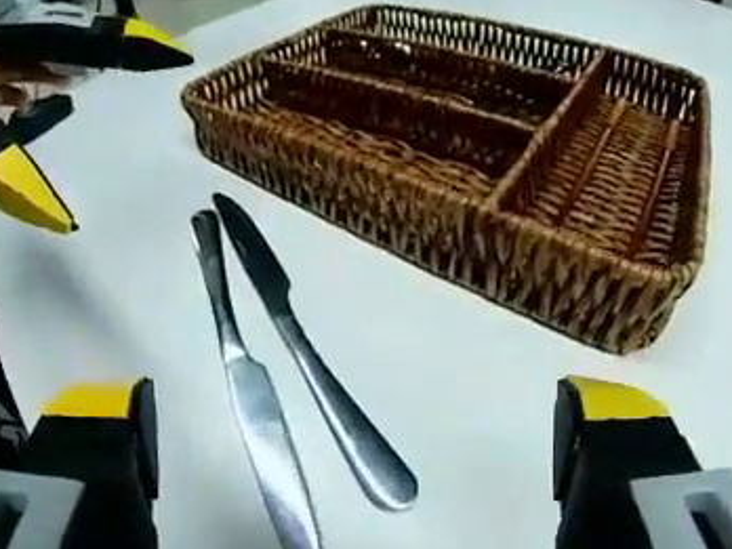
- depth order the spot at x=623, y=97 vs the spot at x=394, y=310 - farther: the spot at x=623, y=97
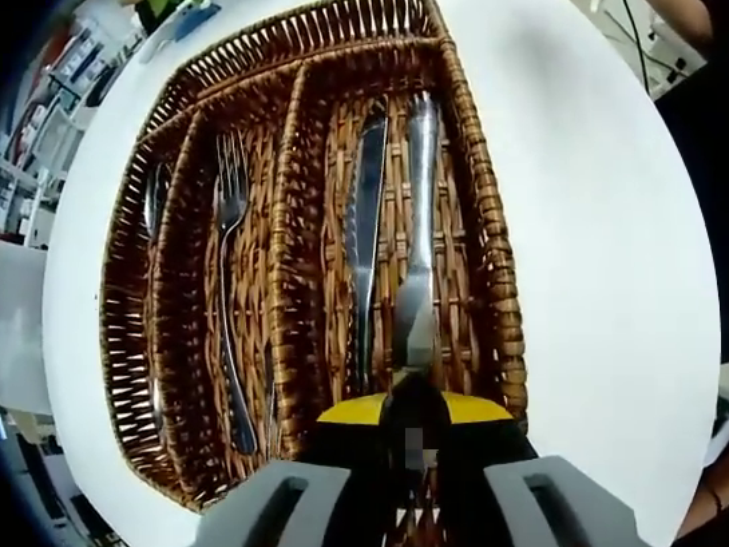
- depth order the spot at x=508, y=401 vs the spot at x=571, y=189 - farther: the spot at x=571, y=189
